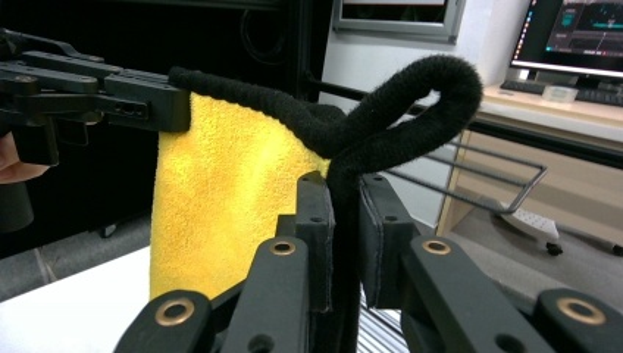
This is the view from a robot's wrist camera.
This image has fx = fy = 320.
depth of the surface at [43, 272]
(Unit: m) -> About 1.29 m.
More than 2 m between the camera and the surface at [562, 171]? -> Nope.
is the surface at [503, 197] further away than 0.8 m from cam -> Yep.
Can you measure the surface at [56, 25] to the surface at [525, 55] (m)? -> Straight line: 1.87 m.
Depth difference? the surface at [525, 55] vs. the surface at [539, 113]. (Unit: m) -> Close to 0.34 m.
